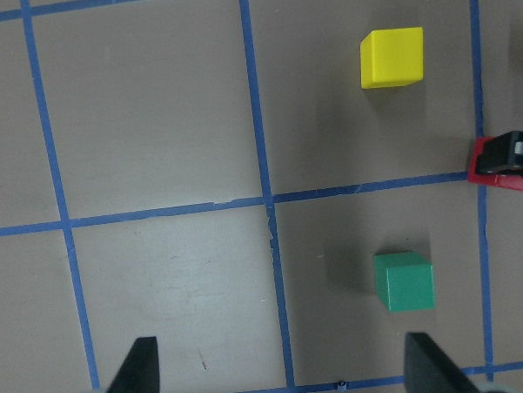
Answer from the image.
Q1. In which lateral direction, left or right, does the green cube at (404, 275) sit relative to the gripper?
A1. Right.

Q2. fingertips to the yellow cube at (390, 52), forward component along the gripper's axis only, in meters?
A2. Roughly 0.252 meters.

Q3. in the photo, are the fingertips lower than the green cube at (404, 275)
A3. Yes.

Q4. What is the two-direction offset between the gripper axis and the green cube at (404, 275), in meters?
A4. Right 0.150 meters, down 0.053 meters.

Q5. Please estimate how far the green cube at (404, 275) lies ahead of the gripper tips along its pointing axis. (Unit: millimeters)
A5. Roughly 259 millimeters.

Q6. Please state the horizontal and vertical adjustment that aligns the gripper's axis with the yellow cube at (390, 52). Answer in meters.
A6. Right 0.124 meters, up 0.171 meters.

